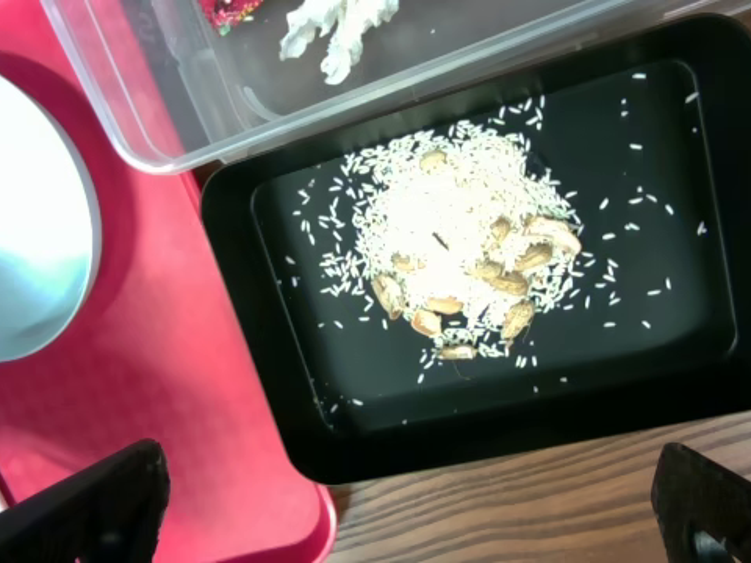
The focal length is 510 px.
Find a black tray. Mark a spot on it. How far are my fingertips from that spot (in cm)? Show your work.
Where the fingertips would meet: at (408, 466), depth: about 9.5 cm
Black tray: at (628, 377), depth: about 28.8 cm
Ahead = object depth - fingertip depth = 28.8 - 9.5 = 19.3 cm
Right of the fingertips: about 12.5 cm
Down from the fingertips: about 2.1 cm
Straight-line distance = sqrt(ahead^2 + right^2 + down^2) = sqrt(19.3^2 + 12.5^2 + 2.1^2) = 23.1 cm
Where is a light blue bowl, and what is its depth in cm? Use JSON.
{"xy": [5, 205], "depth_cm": 31.3}
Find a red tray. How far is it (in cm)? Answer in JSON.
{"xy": [144, 372], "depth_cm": 33.1}
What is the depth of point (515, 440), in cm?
28.3
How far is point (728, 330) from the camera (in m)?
0.28
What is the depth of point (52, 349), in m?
0.34
